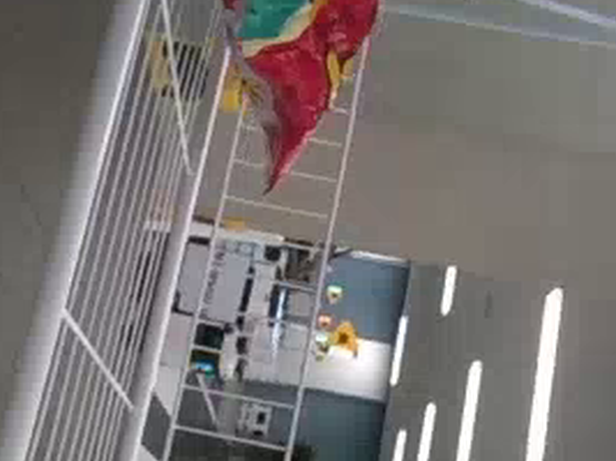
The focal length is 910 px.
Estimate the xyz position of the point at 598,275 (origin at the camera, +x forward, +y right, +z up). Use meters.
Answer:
(2.355, 0.758, -0.119)

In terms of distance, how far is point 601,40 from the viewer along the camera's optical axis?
167.8 cm

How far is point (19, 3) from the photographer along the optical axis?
0.76 m

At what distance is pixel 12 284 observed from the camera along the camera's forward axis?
2.742 ft

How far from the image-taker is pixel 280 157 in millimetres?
552

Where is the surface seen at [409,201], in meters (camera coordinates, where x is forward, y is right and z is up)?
(2.138, 0.237, 0.064)

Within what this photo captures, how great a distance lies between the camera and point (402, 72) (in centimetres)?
183.0

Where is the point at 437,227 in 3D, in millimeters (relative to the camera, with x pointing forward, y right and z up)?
(2259, 320, 5)

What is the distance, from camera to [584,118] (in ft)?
5.93

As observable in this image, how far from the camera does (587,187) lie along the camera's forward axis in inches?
75.42

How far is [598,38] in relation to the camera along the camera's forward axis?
168.2 centimetres

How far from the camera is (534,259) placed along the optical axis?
2.34 m
